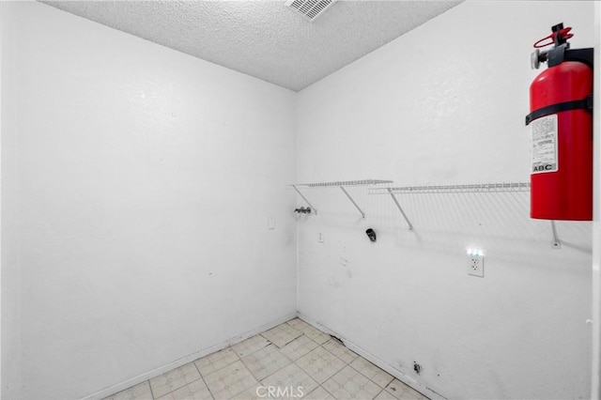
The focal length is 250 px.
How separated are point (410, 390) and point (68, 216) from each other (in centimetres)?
283

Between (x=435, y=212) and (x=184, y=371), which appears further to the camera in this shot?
(x=184, y=371)

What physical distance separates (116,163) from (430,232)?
2.45 m

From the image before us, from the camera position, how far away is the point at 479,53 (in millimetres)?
1590

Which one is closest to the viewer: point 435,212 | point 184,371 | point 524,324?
point 524,324

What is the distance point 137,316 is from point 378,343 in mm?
2042

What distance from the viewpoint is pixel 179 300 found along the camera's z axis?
2207mm

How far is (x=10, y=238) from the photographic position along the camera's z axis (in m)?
1.49

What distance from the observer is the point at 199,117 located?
233cm

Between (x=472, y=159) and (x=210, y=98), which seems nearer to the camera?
(x=472, y=159)

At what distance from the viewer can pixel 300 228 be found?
3029 millimetres

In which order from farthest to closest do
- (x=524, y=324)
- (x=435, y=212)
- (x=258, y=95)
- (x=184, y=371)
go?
(x=258, y=95) → (x=184, y=371) → (x=435, y=212) → (x=524, y=324)

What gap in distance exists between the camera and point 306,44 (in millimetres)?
2113

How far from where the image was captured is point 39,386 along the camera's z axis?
64.6 inches

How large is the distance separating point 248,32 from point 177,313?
2.44 meters

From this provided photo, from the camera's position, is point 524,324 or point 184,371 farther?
point 184,371

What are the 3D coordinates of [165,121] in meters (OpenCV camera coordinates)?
(-1.17, -0.68, 2.14)

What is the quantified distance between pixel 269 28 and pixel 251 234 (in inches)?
74.1

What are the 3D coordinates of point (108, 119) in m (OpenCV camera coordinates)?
(-1.47, -0.61, 1.89)

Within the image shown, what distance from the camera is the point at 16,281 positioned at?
5.10ft

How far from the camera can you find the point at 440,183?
1.78m

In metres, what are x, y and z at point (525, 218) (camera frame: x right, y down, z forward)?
(1.29, 0.11, 1.42)

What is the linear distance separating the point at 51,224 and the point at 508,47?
3.15 meters
